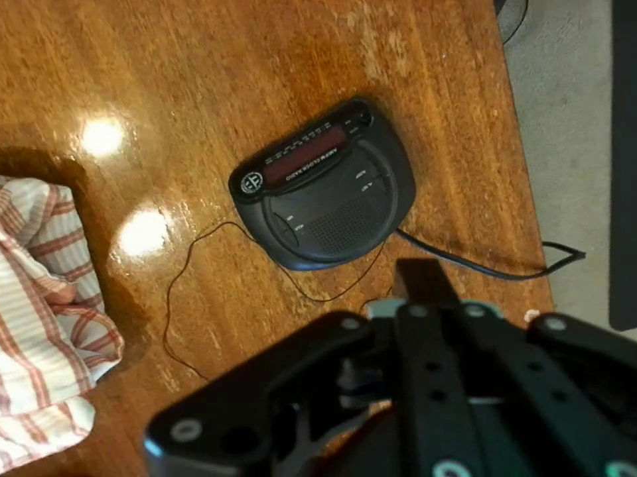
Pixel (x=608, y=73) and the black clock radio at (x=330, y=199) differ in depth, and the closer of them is the black clock radio at (x=330, y=199).
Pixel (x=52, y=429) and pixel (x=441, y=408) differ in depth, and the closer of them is pixel (x=441, y=408).
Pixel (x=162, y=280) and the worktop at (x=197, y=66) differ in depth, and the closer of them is the worktop at (x=197, y=66).
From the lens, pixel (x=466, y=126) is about 16 inches away.
